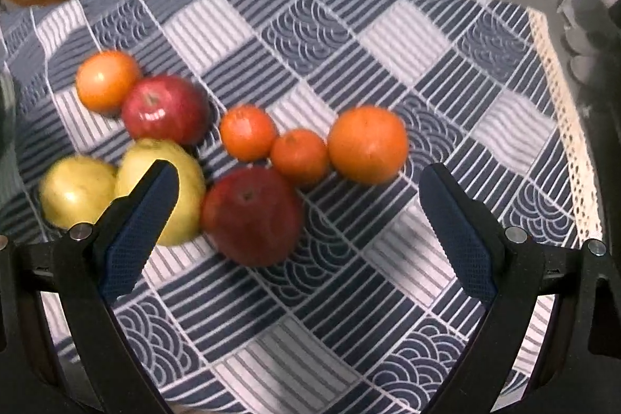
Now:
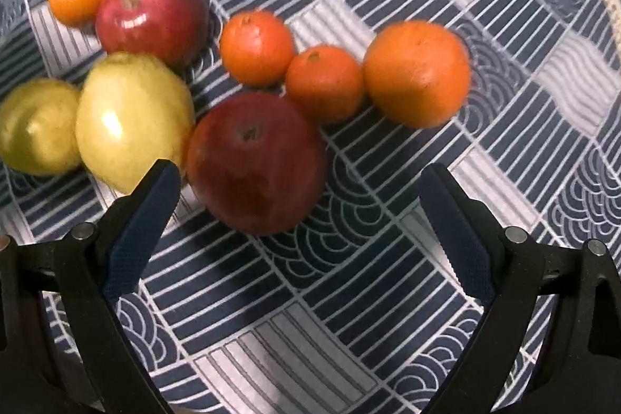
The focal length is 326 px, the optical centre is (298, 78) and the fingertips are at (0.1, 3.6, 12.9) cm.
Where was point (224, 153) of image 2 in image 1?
[231, 209]
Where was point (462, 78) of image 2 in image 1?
[402, 146]
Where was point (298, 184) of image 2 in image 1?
[284, 229]
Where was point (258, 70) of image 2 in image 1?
[250, 150]
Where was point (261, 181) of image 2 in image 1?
[257, 228]
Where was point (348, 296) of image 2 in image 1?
[328, 311]
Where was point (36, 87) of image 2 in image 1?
[77, 163]
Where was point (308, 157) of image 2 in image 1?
[290, 210]
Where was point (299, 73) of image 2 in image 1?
[280, 150]
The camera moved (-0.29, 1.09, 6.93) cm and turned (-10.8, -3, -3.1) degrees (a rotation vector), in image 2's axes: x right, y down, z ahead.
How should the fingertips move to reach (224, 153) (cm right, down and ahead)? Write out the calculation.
In image 1: (231, 209)
Lens distortion: too large to triangulate
Depth by eye ≈ 13.7 cm
Right of the camera = (x - centre x) × depth / focal length = (224 - 298) × 13.7 / 326 = -3.1 cm
Down from the camera = (y - centre y) × depth / focal length = (153 - 78) × 13.7 / 326 = 3.2 cm
From the fingertips = (right, down, depth) - fingertips = (-3.1, 3.2, 13.7) - (0.1, 3.6, 12.9) = (-3.2, -0.4, 0.8) cm
Between the fingers? maybe
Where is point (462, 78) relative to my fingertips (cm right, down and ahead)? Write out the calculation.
In image 1: (402, 146)
Lens distortion: too large to triangulate
Depth by eye ≈ 15.6 cm
Right of the camera ≈ 8.6 cm
Down from the camera ≈ 0.0 cm
From the fingertips = (right, down, depth) - fingertips = (8.6, 0.0, 15.6) - (0.1, 3.6, 12.9) = (8.5, -3.6, 2.7) cm
Between the fingers? no
